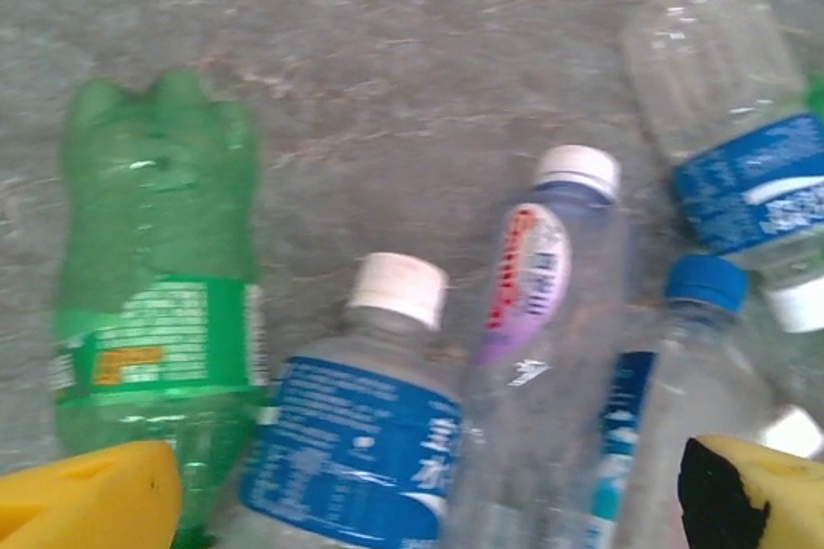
With respect to the camera, is the Pocari bottle at x=761, y=185 moved farther or closer when it's brought to the green plastic bottle at x=158, y=329? Answer: closer
Based on the image, should the gripper go left or right to retreat from the blue label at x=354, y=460? Answer: right
Which is it for the Pocari bottle at x=761, y=185 to reach the blue label: farther from the camera, or closer to it? Answer: closer
Does the Pocari bottle at x=761, y=185 have to shift right or left so it's in the horizontal middle of the photo? Answer: left
